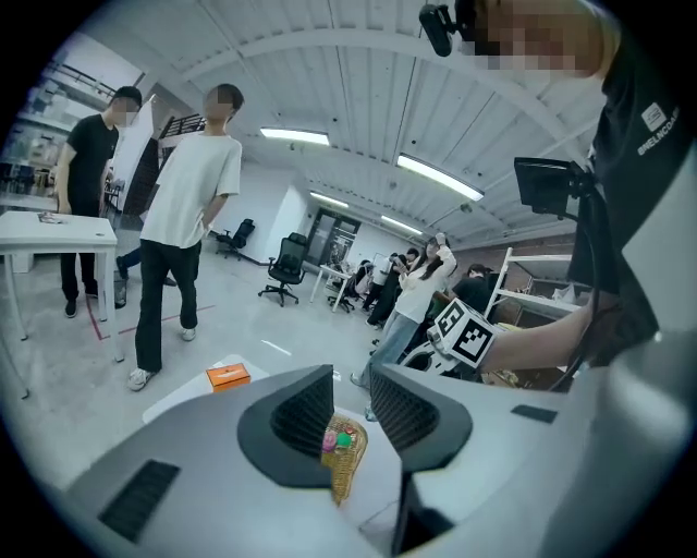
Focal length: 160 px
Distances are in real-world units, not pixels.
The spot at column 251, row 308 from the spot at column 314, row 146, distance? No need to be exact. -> 3.1 meters
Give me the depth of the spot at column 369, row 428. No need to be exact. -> 0.6 meters
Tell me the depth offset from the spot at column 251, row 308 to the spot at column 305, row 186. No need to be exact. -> 2.6 meters
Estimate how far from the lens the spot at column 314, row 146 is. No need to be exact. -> 2.6 meters
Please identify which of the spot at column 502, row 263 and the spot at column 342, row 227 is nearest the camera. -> the spot at column 502, row 263
